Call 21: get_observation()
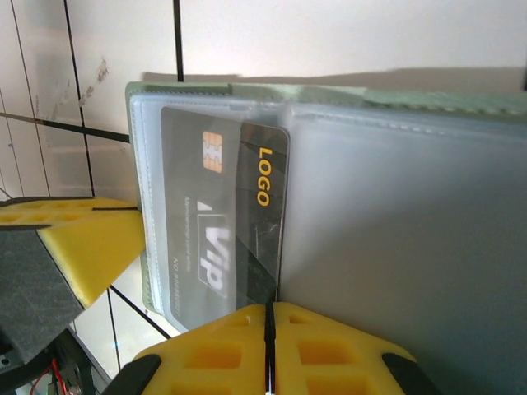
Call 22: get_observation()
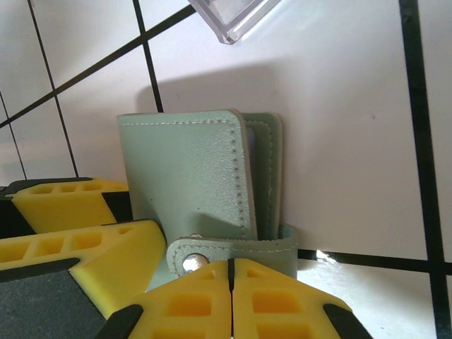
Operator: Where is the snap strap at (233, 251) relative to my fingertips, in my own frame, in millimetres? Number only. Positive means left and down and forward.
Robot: +0, -9, +2
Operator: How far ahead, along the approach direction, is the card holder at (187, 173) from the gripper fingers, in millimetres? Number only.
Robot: 20
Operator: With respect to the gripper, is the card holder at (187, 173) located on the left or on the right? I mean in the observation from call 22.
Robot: left
